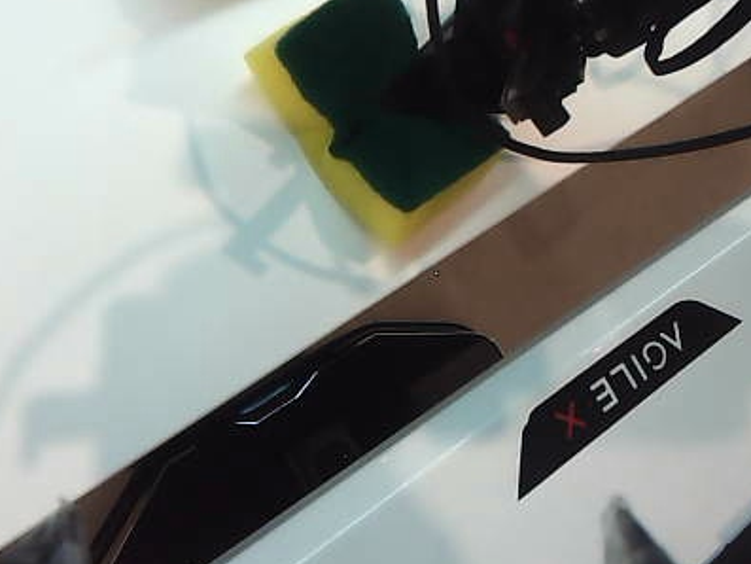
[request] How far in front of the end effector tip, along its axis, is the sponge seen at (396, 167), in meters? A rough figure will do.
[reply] About 0.24 meters
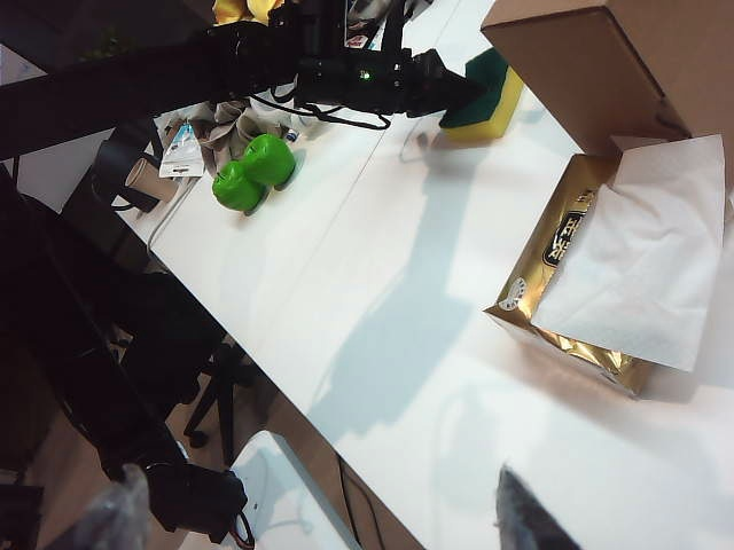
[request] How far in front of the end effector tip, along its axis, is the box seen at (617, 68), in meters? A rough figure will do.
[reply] About 0.23 meters
